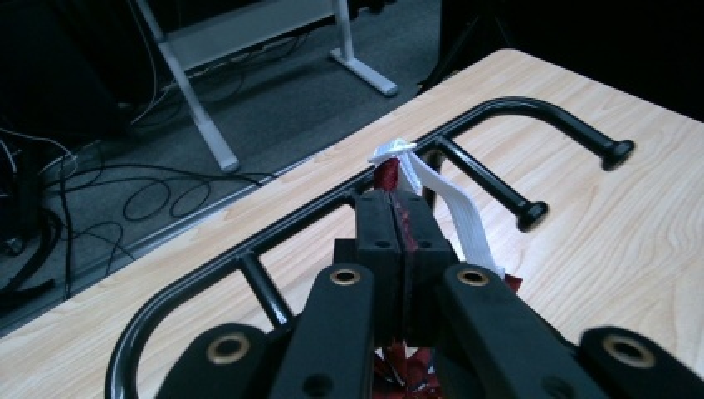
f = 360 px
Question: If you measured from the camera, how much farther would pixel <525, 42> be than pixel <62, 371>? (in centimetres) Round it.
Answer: About 94 centimeters.

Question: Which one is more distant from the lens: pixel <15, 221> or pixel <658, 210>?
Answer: Pixel <15, 221>.

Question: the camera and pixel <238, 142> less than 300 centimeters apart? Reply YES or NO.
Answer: YES.

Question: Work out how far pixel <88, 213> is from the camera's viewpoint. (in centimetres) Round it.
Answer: About 130 centimeters.

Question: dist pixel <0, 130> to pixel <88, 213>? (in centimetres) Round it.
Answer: About 46 centimeters.

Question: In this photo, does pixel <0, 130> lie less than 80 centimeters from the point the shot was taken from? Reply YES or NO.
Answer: NO.

